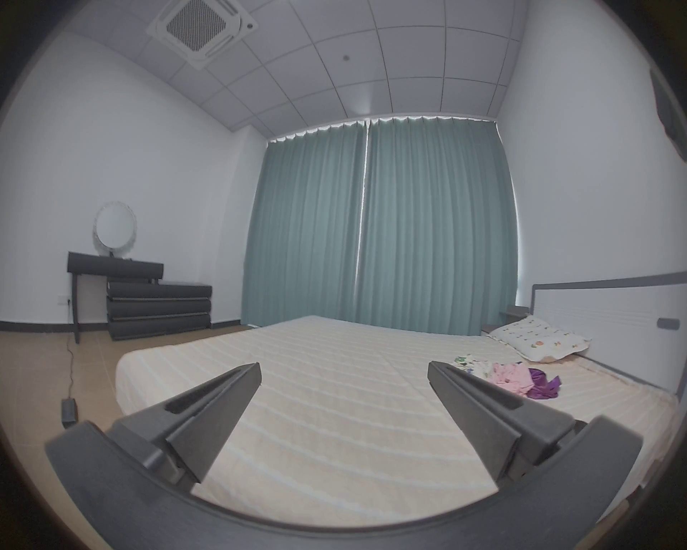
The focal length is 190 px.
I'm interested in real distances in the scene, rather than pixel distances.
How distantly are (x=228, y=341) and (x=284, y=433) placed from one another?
24.42 inches

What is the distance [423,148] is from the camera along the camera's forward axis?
1.795 meters

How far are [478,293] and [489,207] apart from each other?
911 mm

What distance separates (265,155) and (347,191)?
1.656 meters

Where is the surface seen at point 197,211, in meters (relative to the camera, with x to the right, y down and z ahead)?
(-1.898, -0.836, 1.983)

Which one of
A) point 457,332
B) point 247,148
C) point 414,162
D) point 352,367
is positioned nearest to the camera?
point 352,367

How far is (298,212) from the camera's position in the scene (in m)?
2.229

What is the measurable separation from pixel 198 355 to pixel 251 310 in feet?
6.398

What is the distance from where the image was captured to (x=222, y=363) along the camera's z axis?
0.560m

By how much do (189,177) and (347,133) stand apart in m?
2.143

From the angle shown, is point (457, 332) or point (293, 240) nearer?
point (457, 332)

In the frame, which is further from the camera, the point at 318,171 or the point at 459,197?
the point at 318,171

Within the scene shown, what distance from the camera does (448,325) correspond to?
163.4cm

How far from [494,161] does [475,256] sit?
1182 mm

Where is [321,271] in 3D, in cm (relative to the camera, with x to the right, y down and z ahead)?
(-23.4, -4.1, 208.1)

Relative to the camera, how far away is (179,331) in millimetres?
1612

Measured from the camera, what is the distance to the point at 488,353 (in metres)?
0.853

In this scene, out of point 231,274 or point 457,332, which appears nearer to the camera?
point 457,332

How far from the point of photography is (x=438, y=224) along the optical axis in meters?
1.722

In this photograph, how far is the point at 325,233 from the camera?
2.094 metres

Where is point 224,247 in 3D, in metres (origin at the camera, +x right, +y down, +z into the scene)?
(-1.502, -0.357, 2.122)

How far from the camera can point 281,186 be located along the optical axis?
234.4 centimetres

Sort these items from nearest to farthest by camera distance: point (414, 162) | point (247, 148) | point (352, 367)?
1. point (352, 367)
2. point (414, 162)
3. point (247, 148)
